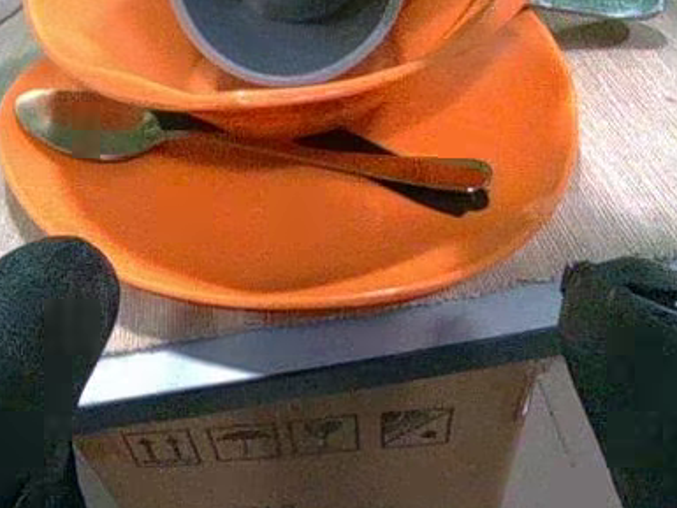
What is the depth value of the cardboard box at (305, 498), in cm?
58.9 cm

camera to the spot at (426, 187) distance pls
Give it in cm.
24.5 cm

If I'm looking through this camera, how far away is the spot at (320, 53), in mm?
254 mm

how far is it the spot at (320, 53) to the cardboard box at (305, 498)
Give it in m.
0.430 m

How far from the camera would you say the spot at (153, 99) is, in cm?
20.1 cm

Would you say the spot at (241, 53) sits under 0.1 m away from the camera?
no

